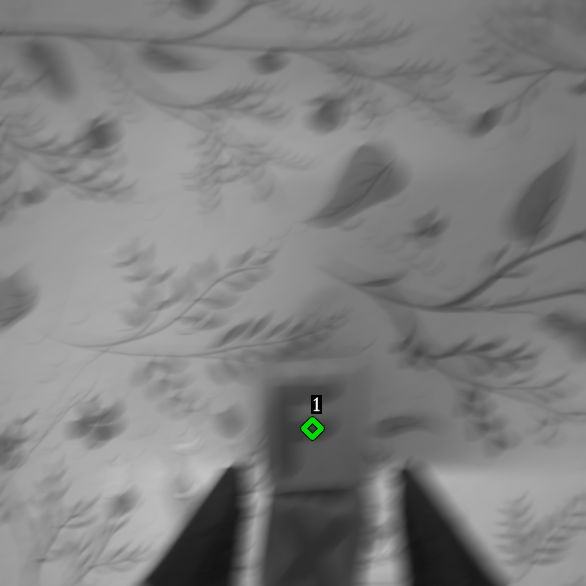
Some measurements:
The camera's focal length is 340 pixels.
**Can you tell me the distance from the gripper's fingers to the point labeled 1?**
~0.7 inches

